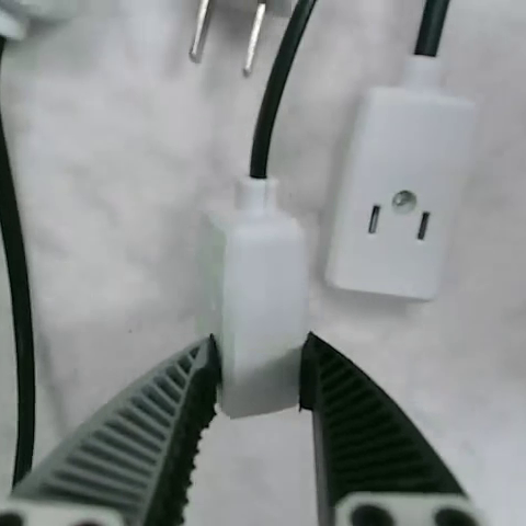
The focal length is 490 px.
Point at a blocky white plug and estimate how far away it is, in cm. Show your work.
Position in the image: (253, 263)
Edge pixels: (253, 180), (253, 414)
Size in pixels = 414 - 180 = 234 px
Real size ~ 5.5 cm
Distance = focal length * real size / size in pixels = 490 * 5.5 / 234 = 11.5 cm
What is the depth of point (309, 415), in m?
0.167
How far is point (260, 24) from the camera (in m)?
0.111
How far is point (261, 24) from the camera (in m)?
0.120
